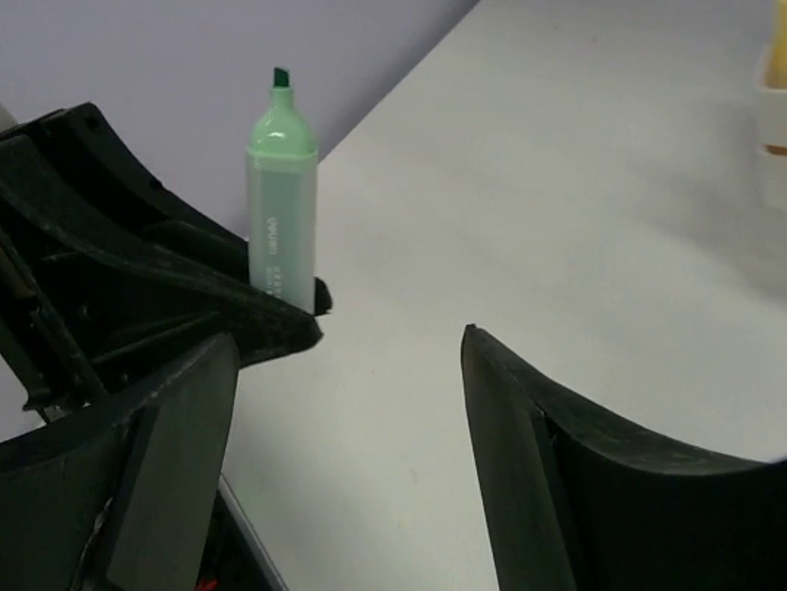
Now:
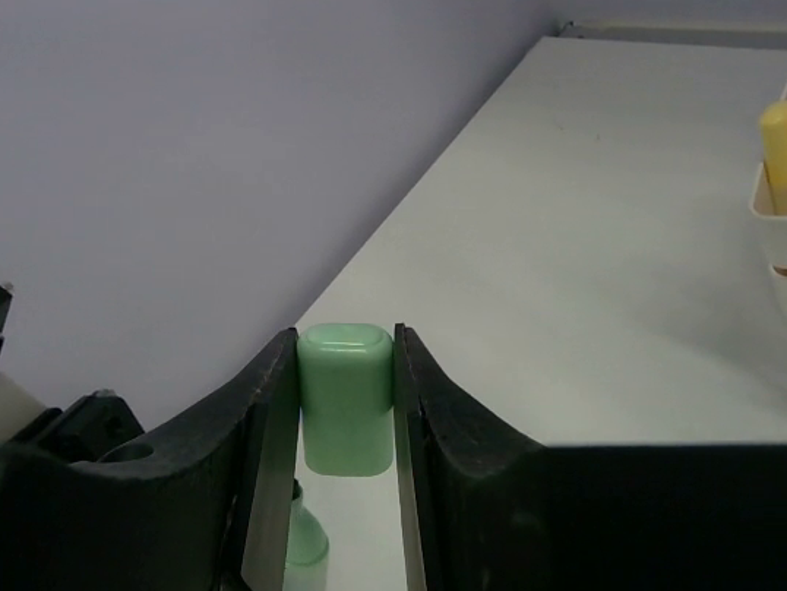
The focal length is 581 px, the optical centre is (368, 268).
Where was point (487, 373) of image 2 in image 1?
[472, 255]
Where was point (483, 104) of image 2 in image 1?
[478, 2]
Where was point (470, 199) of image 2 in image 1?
[461, 93]
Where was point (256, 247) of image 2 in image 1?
[242, 125]
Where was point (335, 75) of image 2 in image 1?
out of view
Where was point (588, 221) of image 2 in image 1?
[579, 118]
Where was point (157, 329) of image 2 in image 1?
hidden
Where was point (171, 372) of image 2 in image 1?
hidden
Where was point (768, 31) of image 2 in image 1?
out of view
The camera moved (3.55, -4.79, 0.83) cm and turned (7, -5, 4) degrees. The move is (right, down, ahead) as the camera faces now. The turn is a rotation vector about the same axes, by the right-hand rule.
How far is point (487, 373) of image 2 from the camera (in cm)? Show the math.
Same point in image 1: (472, 255)
Lens distortion: small
With the camera's turn undone = (472, 255) rotated by (-7, 5, -4) degrees = (527, 317)
Disparity in y = 317 - 373 = -56 px
Pixels from centre = 317 - 268 = 49 px
Depth = (focal length · move down - pixels from centre · move ahead) / disparity = (581 · (-4.79) - 49 · 0.83) / (-56) = (-2782.99 - 40.67) / (-56) = -2823.66 / (-56) = 50.4 cm
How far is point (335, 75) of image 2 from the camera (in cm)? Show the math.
Same point in image 1: out of view, so can't triangulate
Depth ≈ 63.4 cm
